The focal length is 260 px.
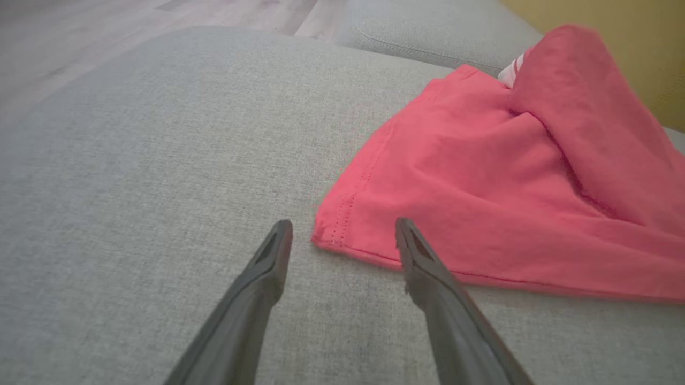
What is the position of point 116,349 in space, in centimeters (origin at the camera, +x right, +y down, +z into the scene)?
(-8.9, 5.8, 9.8)

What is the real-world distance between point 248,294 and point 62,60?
137.4 cm

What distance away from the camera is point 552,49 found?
0.676 ft

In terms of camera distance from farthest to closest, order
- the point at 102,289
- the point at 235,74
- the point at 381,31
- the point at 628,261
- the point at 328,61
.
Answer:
the point at 381,31
the point at 328,61
the point at 235,74
the point at 628,261
the point at 102,289

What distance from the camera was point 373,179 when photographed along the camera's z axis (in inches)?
6.25

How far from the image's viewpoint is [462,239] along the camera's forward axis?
0.140 meters

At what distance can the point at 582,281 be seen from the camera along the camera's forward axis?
134 mm

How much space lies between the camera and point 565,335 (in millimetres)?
125

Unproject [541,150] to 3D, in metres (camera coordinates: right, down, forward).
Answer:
(0.148, -0.040, 0.189)

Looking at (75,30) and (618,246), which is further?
(75,30)

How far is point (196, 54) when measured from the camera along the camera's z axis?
25.7 cm

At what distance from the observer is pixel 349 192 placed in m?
0.150

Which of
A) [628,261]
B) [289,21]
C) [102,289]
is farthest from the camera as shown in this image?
[289,21]

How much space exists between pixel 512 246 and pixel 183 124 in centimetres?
22.0

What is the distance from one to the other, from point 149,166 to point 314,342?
0.453 ft

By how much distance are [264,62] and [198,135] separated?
5.08 inches

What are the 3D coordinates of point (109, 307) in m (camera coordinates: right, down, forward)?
(-0.098, 0.044, 0.106)

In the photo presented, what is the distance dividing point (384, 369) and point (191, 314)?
8.4cm

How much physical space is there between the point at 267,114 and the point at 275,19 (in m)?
1.572

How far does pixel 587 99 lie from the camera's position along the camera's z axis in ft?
0.622

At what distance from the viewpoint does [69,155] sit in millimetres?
153

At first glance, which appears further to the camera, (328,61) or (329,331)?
(328,61)

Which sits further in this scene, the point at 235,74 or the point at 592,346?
the point at 235,74
